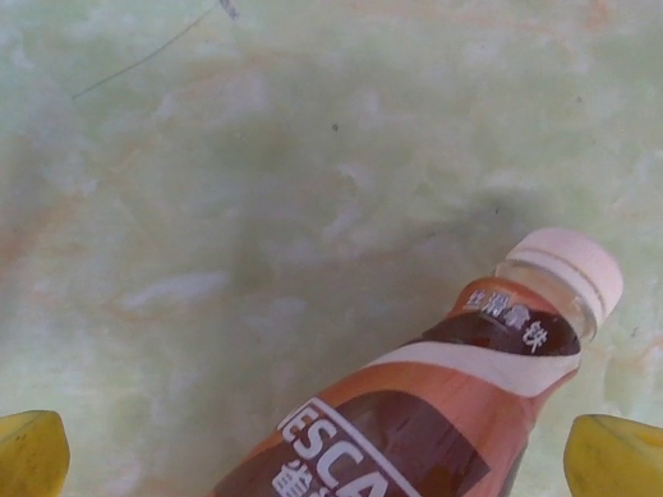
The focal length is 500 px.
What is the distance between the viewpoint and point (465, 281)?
16.7 centimetres

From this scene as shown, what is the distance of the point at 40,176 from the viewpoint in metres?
0.138

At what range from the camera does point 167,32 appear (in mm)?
148

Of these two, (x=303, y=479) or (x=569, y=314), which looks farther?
(x=569, y=314)

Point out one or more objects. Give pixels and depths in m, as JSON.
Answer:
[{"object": "coffee bottle", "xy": [411, 417], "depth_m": 0.113}]

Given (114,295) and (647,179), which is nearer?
(114,295)

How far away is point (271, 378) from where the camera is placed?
151 millimetres

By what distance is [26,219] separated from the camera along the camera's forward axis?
0.448ft

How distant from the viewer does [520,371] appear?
0.126m

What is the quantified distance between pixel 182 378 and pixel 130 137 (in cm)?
7.2

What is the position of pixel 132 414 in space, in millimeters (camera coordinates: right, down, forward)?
(-57, 48, 141)

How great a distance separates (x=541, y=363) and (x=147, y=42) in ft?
0.465

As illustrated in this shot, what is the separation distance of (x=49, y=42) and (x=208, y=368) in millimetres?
105

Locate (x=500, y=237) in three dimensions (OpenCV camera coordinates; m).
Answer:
(0.056, -0.004, 0.171)

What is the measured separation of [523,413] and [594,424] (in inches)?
1.62

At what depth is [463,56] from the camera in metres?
0.171

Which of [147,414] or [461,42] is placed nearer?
[147,414]

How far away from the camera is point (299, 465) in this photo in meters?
0.107
